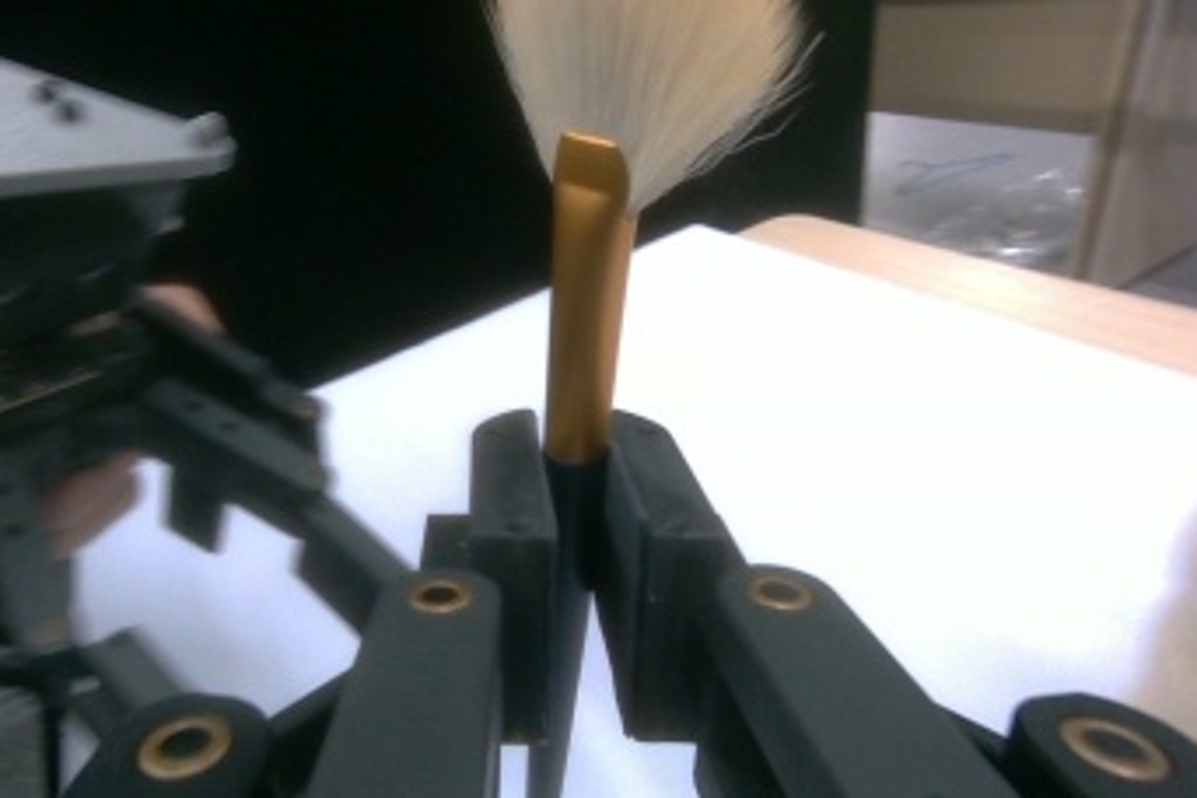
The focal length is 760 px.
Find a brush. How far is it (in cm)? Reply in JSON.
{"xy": [649, 78], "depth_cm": 7.8}
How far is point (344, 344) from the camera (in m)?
1.00
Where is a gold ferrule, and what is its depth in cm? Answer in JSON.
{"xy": [593, 218], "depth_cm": 8.0}
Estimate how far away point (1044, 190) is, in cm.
199.9
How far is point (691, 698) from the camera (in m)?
0.08
